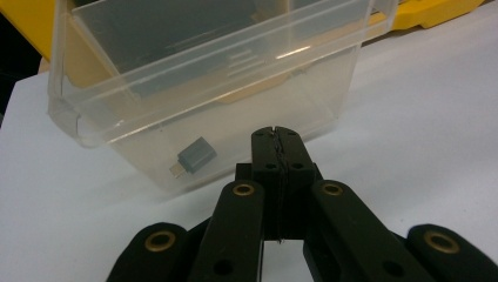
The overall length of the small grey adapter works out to 0.028 meters.
